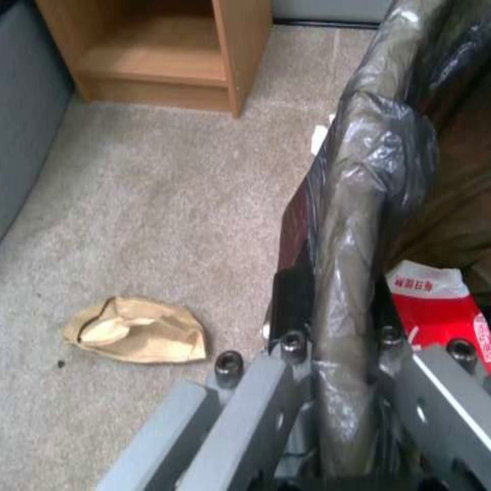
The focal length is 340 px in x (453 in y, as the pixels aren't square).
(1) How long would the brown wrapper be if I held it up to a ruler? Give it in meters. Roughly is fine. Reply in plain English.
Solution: Roughly 0.22 meters at its longest.
